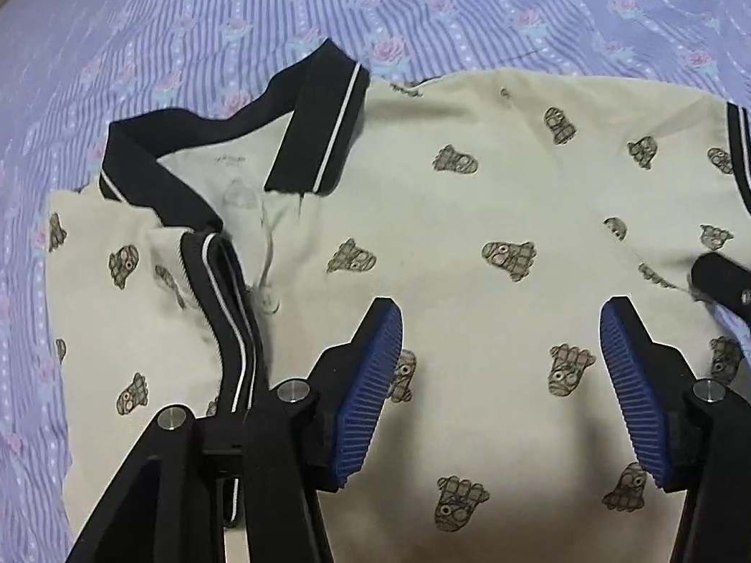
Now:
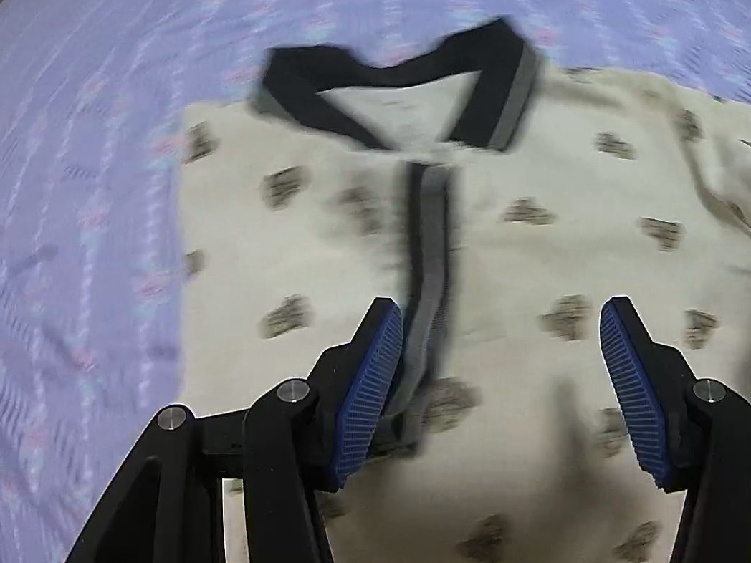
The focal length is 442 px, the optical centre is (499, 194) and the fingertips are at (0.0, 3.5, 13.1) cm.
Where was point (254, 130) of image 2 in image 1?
[96, 211]
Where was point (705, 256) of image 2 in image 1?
[566, 280]
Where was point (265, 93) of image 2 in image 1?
[103, 172]
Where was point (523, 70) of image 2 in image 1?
[352, 95]
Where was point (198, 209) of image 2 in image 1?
[60, 297]
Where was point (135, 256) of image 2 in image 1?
[33, 344]
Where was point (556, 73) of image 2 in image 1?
[386, 91]
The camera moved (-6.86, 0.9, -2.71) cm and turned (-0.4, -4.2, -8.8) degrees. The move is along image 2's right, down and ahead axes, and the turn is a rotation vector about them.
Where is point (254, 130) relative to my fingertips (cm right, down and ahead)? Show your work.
Match in image 1: (96, 211)
Lens distortion: too large to triangulate
Estimated depth ≈ 19.3 cm
Right of the camera ≈ -12.1 cm
Down from the camera ≈ -3.2 cm
Offset = (right, down, depth) - fingertips = (-12.1, -3.2, 19.3) - (0.0, 3.5, 13.1) = (-12.1, -6.7, 6.2) cm
Between the fingers? no
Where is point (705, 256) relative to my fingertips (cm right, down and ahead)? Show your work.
Match in image 1: (566, 280)
Lens distortion: too large to triangulate
Estimated depth ≈ 21.0 cm
Right of the camera ≈ 10.7 cm
Down from the camera ≈ 3.2 cm
Offset = (right, down, depth) - fingertips = (10.7, 3.2, 21.0) - (0.0, 3.5, 13.1) = (10.7, -0.3, 7.9) cm
Between the fingers? no
